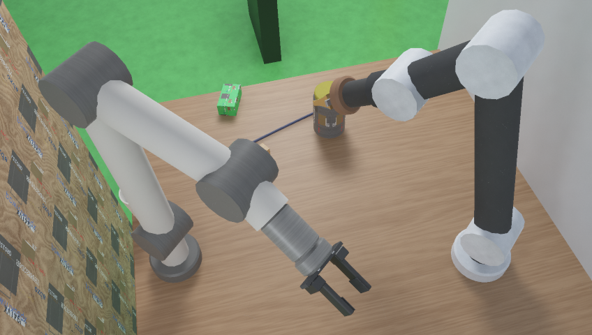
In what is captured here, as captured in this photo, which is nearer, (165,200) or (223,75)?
(165,200)

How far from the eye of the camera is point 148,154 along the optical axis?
1256mm

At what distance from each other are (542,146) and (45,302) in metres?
1.07

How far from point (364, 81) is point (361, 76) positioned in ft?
1.68

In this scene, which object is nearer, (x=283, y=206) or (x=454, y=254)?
(x=283, y=206)

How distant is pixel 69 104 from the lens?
25.06 inches

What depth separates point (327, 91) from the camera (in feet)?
3.89

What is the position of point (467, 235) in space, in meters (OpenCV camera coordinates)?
(0.326, 0.129, 0.941)

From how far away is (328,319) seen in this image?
0.98 meters

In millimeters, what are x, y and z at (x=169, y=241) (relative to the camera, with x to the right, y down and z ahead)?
(-238, 139, 932)

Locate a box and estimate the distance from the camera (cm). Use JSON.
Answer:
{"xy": [229, 100], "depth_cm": 131.4}

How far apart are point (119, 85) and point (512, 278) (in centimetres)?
84.0

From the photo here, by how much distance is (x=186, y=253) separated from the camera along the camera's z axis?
1026 millimetres

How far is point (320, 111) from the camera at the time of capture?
3.914 feet

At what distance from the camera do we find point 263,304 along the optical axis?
100.2 cm

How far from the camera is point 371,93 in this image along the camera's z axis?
87.5 cm

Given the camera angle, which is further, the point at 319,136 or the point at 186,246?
the point at 319,136

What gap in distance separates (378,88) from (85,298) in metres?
0.85
